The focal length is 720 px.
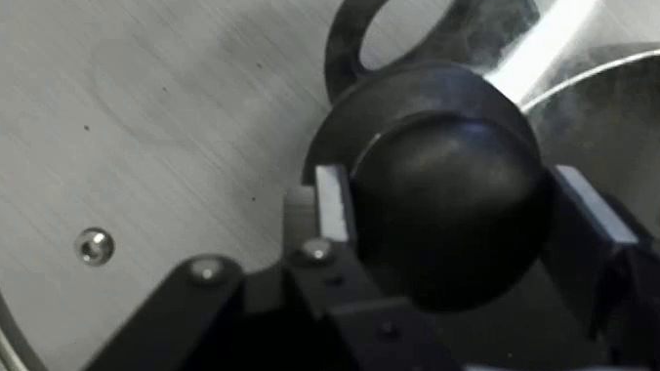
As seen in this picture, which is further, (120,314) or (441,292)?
(120,314)

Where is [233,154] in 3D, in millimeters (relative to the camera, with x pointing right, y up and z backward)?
(-51, 17, -380)

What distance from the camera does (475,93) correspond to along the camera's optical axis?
0.18 meters

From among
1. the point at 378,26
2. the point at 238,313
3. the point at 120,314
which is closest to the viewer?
the point at 238,313

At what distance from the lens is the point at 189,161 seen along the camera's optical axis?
0.38 metres

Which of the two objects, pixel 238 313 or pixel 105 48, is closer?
pixel 238 313

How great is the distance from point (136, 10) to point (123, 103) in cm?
4.9

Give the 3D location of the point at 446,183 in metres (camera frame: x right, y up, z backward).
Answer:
(0.026, 0.001, -0.158)

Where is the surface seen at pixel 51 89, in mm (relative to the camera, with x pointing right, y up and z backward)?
(-147, 51, -371)

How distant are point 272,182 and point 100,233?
97mm

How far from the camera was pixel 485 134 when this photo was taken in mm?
163

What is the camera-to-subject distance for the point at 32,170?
37.9 cm

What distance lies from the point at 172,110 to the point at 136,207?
0.184 ft

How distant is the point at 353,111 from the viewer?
0.18m

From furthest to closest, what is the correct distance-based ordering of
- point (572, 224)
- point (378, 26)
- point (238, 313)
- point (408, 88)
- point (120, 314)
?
point (120, 314), point (378, 26), point (408, 88), point (572, 224), point (238, 313)

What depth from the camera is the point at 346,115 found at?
0.18 m

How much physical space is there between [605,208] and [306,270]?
6.7cm

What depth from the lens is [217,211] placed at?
1.265 feet

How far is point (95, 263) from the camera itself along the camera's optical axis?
389mm

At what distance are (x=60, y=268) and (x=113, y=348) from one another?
0.31m

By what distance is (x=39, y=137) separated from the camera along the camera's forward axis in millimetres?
376

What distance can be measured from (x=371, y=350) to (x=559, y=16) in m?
0.31

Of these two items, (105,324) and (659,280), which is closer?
(659,280)
